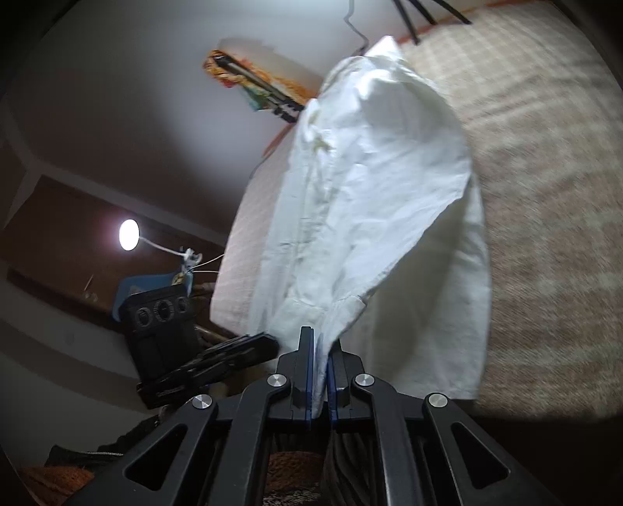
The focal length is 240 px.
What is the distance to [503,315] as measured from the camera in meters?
0.109

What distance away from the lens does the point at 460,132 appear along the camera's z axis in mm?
154

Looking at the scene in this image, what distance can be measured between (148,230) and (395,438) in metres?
1.956

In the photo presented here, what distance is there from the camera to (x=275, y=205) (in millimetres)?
475

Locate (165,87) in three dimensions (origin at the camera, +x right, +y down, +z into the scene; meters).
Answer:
(-0.527, -0.644, 0.559)

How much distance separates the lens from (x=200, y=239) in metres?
1.820

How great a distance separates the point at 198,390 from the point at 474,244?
0.231 metres

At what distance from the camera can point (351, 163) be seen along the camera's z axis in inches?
10.98

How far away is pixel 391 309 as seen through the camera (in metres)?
0.178

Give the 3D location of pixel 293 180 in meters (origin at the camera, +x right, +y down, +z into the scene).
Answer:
(-0.030, -0.149, 0.399)

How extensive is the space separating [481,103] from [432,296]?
0.188 m

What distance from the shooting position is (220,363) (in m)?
0.164

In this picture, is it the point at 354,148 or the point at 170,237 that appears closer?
the point at 354,148

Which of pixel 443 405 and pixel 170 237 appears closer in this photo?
pixel 443 405

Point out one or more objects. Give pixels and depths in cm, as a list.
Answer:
- lamp (129,233): 66.4 cm
- shirt (370,194): 23.2 cm

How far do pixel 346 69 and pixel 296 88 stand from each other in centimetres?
21.2

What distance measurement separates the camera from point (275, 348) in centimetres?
18.9

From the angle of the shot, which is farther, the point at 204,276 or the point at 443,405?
the point at 204,276
